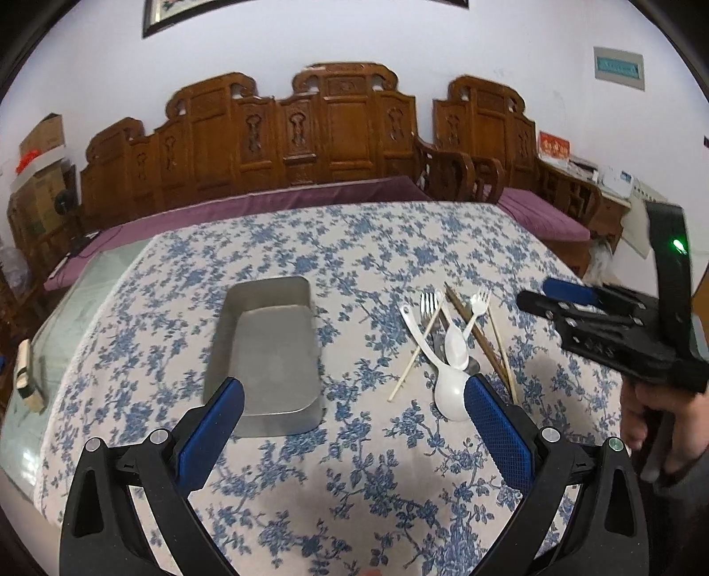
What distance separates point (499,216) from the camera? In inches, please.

27.0 in

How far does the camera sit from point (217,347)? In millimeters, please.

295 mm

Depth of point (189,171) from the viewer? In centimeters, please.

110.9 cm

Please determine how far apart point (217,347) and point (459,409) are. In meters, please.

0.284 m

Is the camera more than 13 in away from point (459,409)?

No

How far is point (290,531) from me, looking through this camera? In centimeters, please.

17.7 cm

